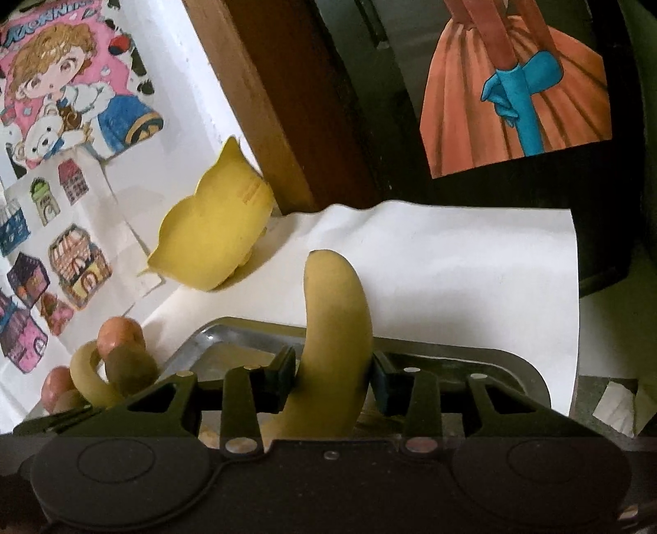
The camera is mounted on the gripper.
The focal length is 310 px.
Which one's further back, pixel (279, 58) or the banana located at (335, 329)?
Pixel (279, 58).
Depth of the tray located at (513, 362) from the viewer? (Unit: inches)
5.2 inches.
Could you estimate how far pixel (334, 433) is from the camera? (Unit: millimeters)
103 millimeters.
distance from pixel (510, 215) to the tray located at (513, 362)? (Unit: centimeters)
19.7 centimeters.
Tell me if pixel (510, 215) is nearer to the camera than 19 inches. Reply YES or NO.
YES.
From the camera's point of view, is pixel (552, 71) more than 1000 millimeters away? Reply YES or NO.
NO.
